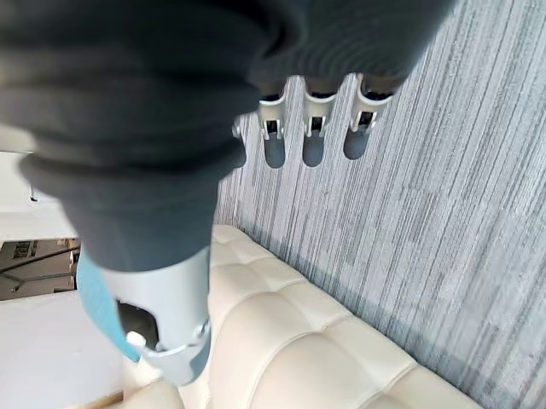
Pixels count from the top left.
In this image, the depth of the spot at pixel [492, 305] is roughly 547 mm.
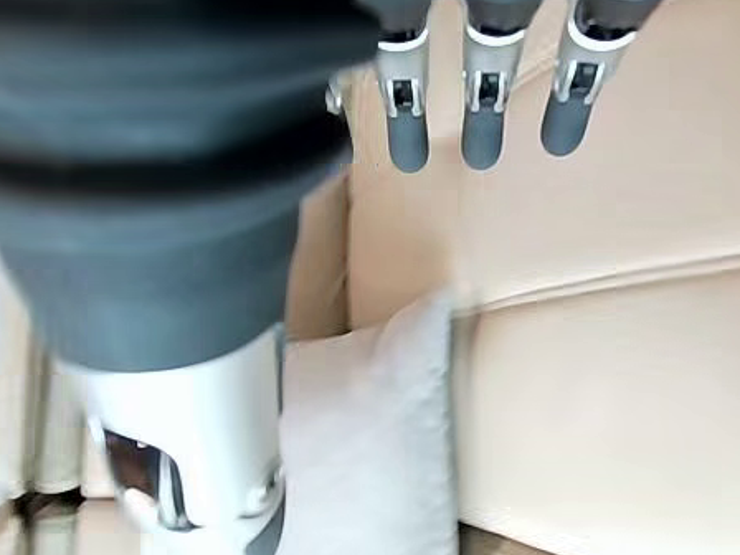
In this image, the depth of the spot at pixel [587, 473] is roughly 380 mm.
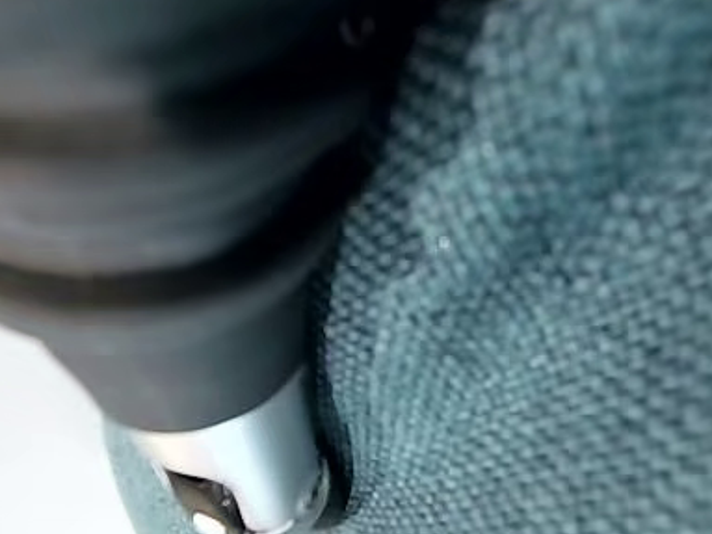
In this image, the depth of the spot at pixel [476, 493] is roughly 75 mm.
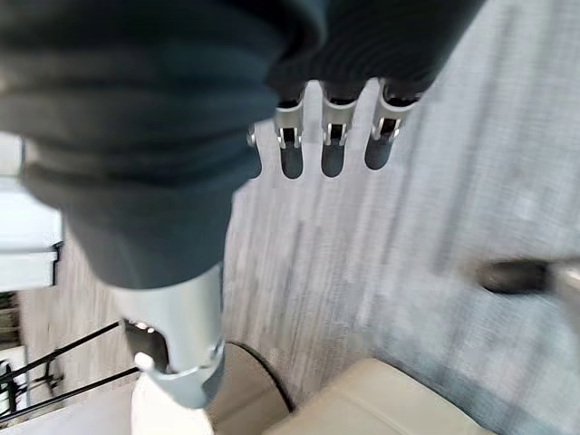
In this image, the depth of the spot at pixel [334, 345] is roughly 775 mm.
